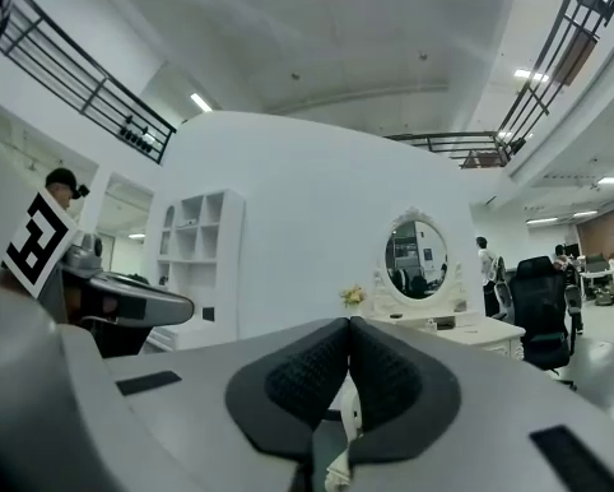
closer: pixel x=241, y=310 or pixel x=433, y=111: pixel x=241, y=310
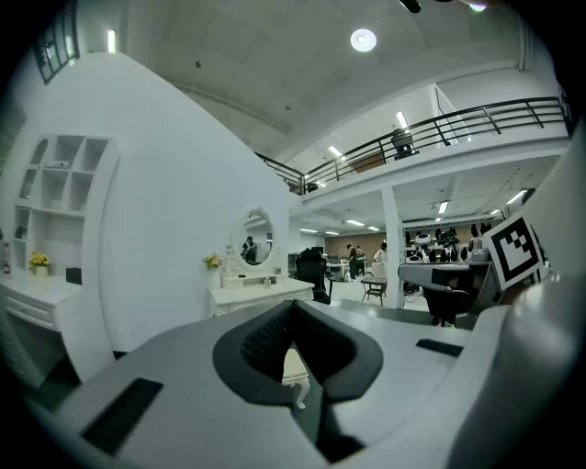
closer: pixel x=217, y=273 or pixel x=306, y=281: pixel x=217, y=273
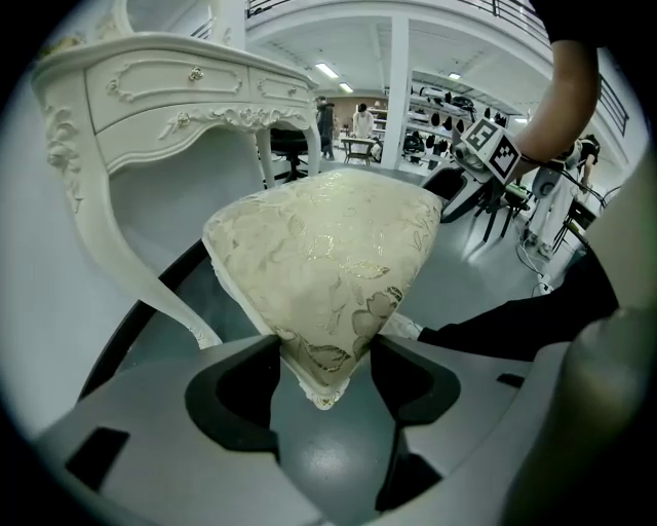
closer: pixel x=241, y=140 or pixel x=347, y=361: pixel x=347, y=361
